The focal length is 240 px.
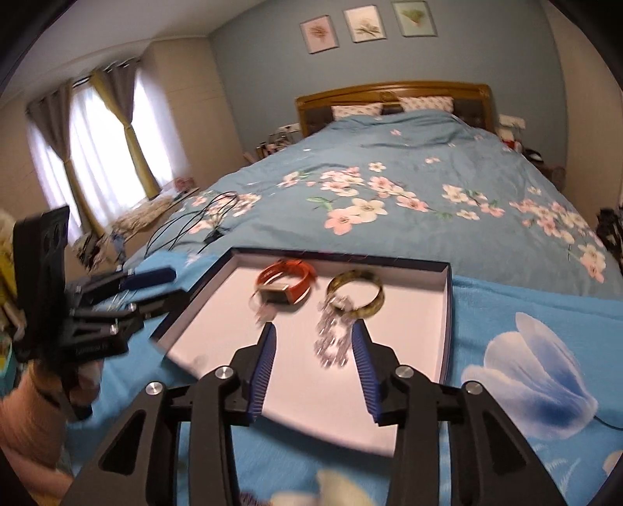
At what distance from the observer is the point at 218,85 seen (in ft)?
6.732

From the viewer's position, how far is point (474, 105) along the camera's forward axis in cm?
122.7

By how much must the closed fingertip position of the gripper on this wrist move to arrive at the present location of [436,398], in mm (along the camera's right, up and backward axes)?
(38, -4, 69)

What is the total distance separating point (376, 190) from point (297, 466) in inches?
25.17

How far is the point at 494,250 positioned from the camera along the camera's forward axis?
0.359 m

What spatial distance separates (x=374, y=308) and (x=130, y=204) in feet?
8.869

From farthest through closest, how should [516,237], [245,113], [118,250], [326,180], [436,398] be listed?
[245,113] → [118,250] → [326,180] → [516,237] → [436,398]

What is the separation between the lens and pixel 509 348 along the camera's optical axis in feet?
0.508

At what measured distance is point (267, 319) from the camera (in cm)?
25.7

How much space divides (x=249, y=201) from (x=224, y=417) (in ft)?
3.129

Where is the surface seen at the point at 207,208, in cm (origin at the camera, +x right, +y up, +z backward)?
(-46.4, 26.8, -95.6)

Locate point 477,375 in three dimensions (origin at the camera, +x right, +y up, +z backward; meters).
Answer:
(0.137, -0.088, -0.151)

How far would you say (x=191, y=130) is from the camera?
198.4cm

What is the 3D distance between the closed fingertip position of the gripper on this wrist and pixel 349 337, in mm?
98

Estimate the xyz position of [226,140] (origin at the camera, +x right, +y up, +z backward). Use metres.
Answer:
(-1.030, 1.536, -2.407)

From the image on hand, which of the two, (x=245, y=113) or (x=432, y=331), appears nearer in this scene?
(x=432, y=331)

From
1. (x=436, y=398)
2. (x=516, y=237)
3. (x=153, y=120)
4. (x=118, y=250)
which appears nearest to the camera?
(x=436, y=398)

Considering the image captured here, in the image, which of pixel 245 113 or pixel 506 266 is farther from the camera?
pixel 245 113

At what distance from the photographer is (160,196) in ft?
6.847

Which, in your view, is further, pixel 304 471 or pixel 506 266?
pixel 506 266

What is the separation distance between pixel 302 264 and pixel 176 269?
0.871ft

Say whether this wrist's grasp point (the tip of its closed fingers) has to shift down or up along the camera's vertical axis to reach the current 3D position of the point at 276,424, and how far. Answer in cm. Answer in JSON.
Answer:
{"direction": "down", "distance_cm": 9.0}

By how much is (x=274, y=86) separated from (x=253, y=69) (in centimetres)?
37.5

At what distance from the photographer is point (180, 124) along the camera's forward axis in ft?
6.081

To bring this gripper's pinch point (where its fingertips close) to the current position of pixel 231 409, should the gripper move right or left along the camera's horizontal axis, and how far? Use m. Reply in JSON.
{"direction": "left", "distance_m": 0.027}

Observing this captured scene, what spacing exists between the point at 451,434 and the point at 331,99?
2369 mm

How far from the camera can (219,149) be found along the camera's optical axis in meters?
2.364
